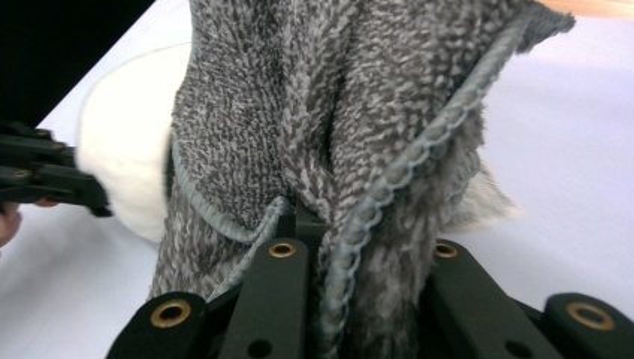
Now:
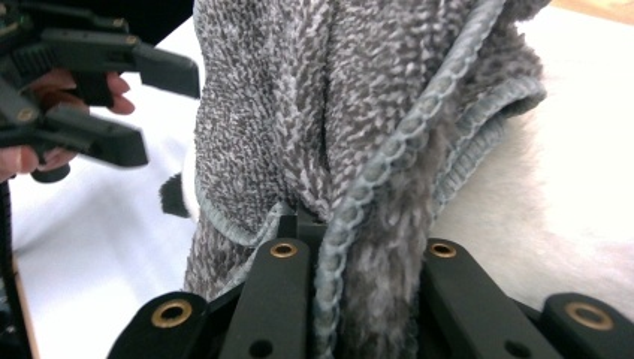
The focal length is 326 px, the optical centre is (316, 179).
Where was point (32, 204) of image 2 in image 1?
out of view
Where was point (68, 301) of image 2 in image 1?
out of view
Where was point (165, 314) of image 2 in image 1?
on the gripper
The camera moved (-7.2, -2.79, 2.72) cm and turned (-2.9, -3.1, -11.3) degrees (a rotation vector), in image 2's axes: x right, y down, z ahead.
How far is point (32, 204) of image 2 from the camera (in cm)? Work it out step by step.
Match in image 1: out of view, so can't triangulate
Estimated depth ≈ 36.0 cm
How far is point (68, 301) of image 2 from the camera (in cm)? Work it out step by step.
Match in image 1: out of view, so can't triangulate
Estimated depth ≈ 28.2 cm
